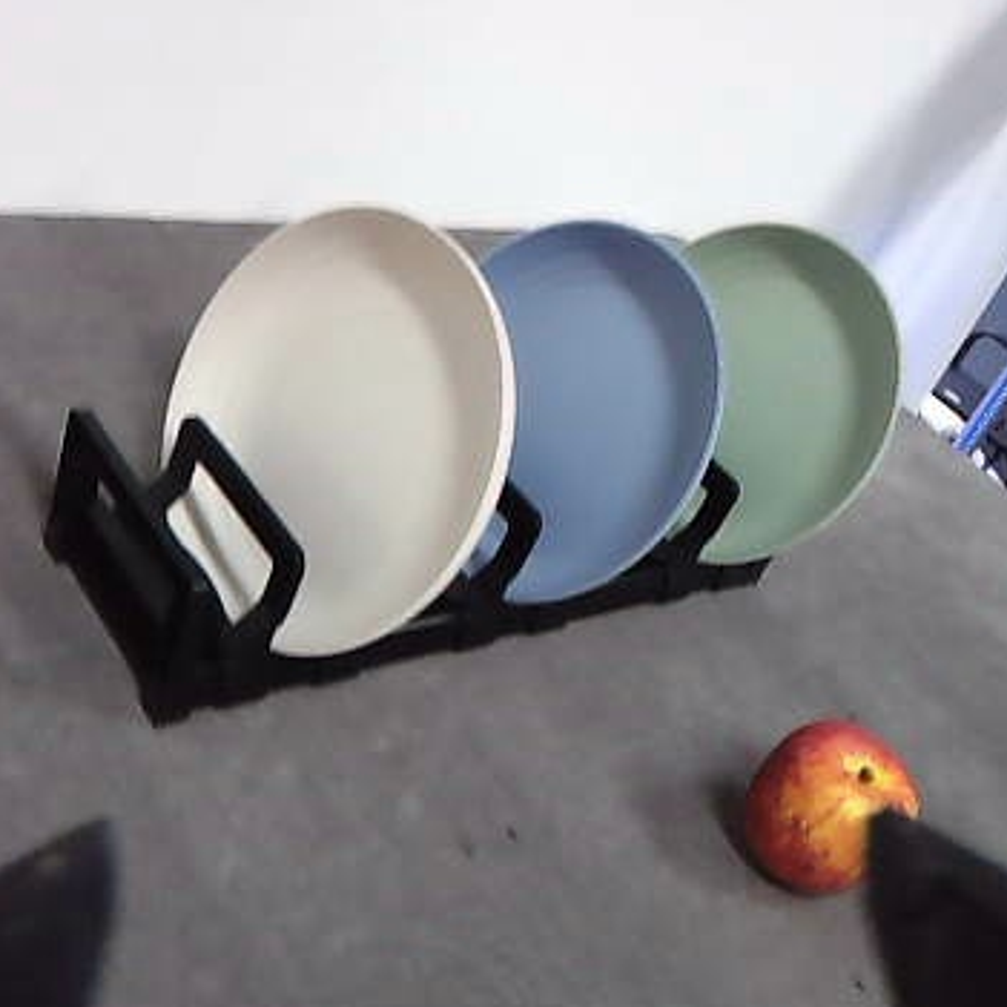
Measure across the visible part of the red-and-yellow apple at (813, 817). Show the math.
Real span ~ 8.0 cm
Opposite edges: (767, 869), (882, 741)
Apparent span = sqrt((882 - 767)**2 + (869 - 741)**2) = 172 px
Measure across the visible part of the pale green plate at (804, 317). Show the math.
Real span ~ 17.9 cm
Opposite edges: (789, 228), (806, 532)
Apparent span = sqrt((806 - 789)**2 + (532 - 228)**2) = 304 px
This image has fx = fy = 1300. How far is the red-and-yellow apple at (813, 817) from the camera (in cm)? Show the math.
Depth = focal length * real span / apparent span = 1300 * 8.0 / 172 = 60.5 cm
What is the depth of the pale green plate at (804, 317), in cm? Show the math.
Depth = focal length * real span / apparent span = 1300 * 17.9 / 304 = 76.5 cm
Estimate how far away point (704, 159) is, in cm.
114.6
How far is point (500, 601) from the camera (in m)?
0.646
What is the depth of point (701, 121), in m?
1.104
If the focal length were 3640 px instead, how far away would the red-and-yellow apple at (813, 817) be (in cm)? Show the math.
Depth = focal length * real span / apparent span = 3640 * 8.0 / 172 = 169.3 cm
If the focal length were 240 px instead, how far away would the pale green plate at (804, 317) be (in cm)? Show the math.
Depth = focal length * real span / apparent span = 240 * 17.9 / 304 = 14.1 cm
